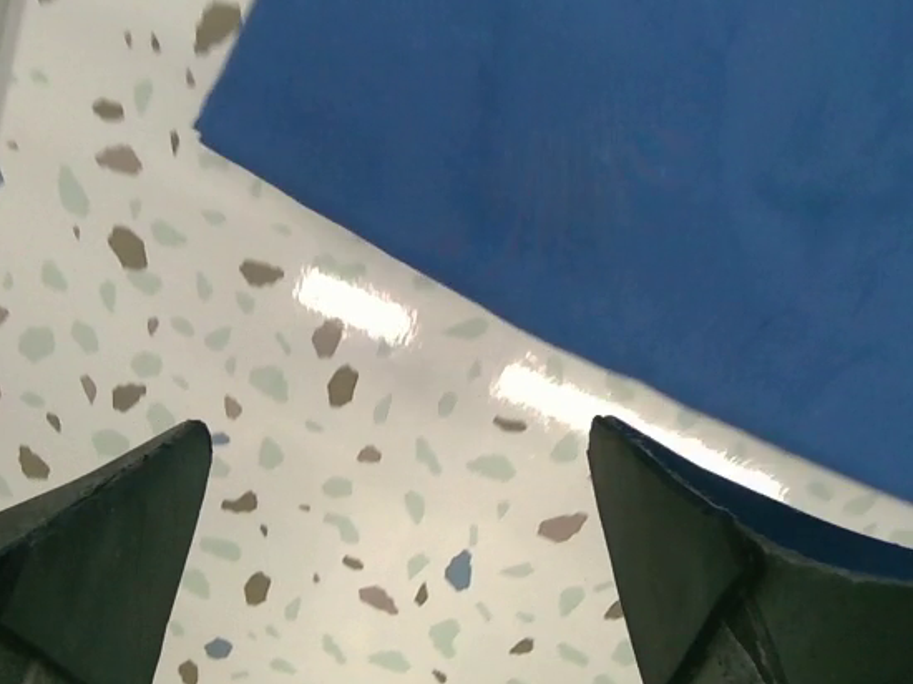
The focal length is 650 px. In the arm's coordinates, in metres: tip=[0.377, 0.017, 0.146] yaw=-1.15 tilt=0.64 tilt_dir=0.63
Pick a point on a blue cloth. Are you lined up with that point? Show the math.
Blue cloth: pixel (663, 136)
Where the gripper would land, going straight down: (458, 316)
Offset right in the image ≈ 0.075 m
Offset up in the image ≈ 0.073 m
Image right, in the arm's axes = (cos(yaw), sin(yaw)) = (cos(-1.15), sin(-1.15)) = (0.408, -0.913)
Image up, in the arm's axes = (-sin(yaw), cos(yaw)) = (0.913, 0.408)
Move = offset right * image right + offset up * image up = 0.075 * (0.408, -0.913) + 0.073 * (0.913, 0.408) = (0.097, -0.039) m
Goal = tip + move = (0.377, 0.017) + (0.097, -0.039) = (0.474, -0.022) m
Length of the move = sqrt(0.097^2 + (-0.039)^2) = 0.105 m
Lined up (within 0.02 m)? 0.105 >= 0.02, so no
